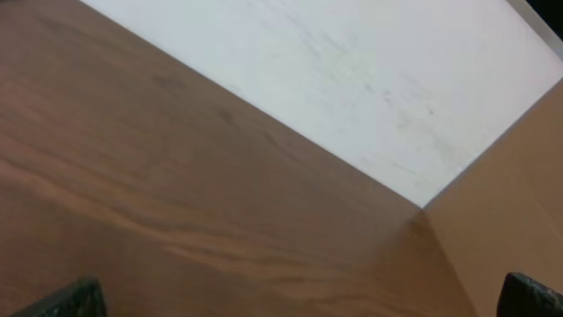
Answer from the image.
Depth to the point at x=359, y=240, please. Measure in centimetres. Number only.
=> 51
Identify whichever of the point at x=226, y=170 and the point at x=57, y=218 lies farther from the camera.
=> point at x=226, y=170
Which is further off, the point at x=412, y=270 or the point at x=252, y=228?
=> point at x=412, y=270
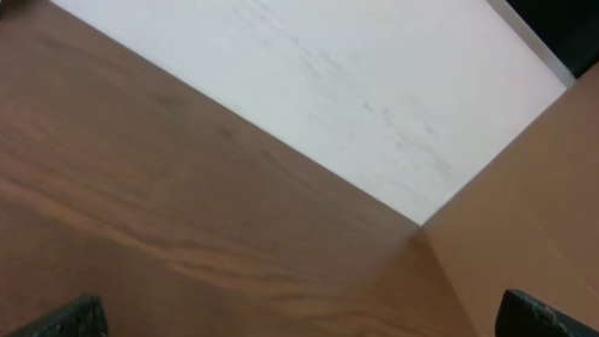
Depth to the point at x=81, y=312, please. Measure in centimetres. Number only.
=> 8
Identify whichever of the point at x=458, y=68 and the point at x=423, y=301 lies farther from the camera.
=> point at x=458, y=68
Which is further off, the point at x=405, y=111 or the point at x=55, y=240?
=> point at x=405, y=111
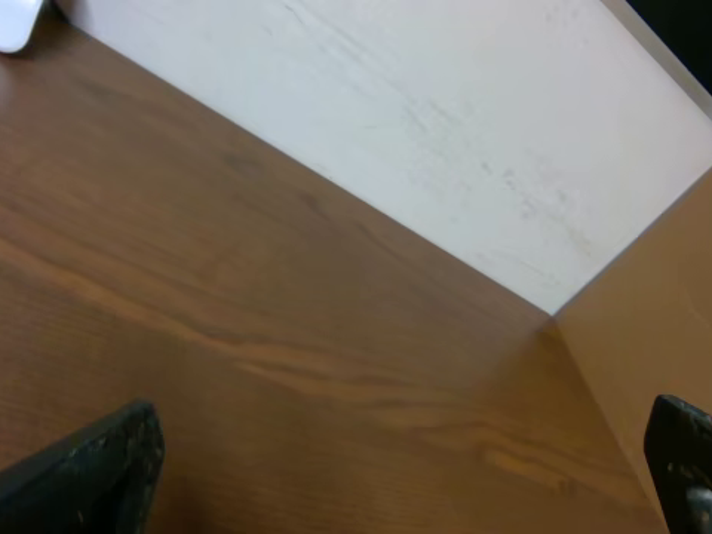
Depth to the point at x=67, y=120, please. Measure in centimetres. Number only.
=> 39
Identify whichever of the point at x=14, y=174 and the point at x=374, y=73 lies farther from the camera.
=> point at x=374, y=73
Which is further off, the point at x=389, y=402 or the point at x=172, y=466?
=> point at x=389, y=402
